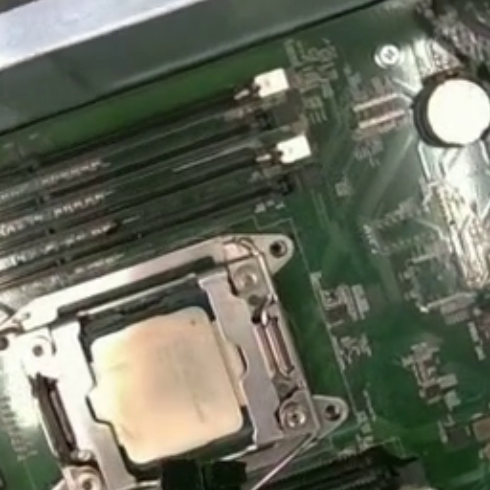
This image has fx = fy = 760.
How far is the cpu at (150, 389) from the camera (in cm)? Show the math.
Actual size ~ 4.8 cm
Edge pixels: (90, 408), (236, 364)
Apparent size = sqrt((236 - 90)**2 + (408 - 364)**2) = 152 px
Depth = focal length * actual size / apparent size = 760 * 4.8 / 152 = 24.0 cm
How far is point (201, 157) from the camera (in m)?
0.241
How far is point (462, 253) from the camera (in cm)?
24.3
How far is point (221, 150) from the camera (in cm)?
24.0
